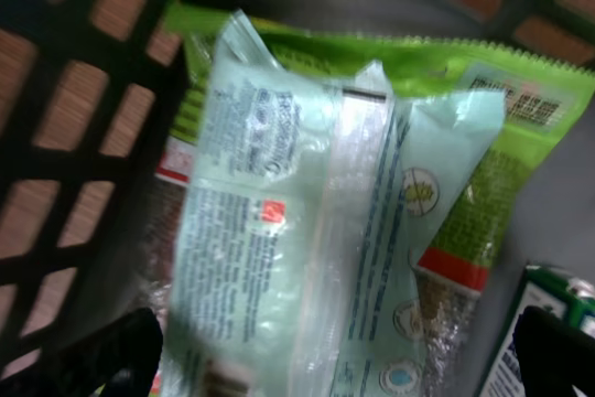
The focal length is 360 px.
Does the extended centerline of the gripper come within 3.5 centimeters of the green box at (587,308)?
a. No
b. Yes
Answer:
a
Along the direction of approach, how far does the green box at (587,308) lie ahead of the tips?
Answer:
0.5 inches
